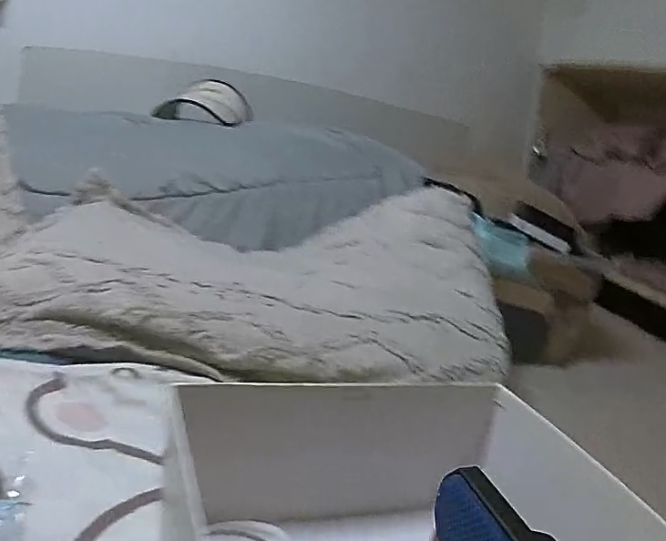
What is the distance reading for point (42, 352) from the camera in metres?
0.528

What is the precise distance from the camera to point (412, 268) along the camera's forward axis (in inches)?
26.51

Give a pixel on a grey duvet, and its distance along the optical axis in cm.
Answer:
(215, 176), 95.6 cm

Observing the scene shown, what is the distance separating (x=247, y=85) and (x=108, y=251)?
2.400 ft

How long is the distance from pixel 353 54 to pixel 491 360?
1009mm

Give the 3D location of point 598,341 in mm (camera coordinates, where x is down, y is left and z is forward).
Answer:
(136, -565, 1087)

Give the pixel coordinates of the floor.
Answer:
[643, 403]

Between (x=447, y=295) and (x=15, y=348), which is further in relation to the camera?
(x=447, y=295)

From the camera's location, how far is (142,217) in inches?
34.08

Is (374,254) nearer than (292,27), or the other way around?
(374,254)

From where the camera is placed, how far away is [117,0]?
111.0 centimetres

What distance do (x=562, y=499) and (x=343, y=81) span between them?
1.191 meters

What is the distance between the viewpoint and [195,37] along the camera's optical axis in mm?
1201

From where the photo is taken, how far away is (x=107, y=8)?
110.8cm

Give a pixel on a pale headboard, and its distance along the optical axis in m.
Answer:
[288,85], 1.307 m

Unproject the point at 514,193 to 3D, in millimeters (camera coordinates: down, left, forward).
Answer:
(-182, -433, 1278)

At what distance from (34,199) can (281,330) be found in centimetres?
52.3

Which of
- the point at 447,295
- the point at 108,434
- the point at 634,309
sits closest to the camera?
the point at 108,434

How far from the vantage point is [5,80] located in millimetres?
1066

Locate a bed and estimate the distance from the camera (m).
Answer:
(106, 394), 0.480 m

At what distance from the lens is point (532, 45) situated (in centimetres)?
152.4

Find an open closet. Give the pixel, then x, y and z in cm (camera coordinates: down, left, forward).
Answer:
(652, 176), at (-22.9, -77.5, 117.8)
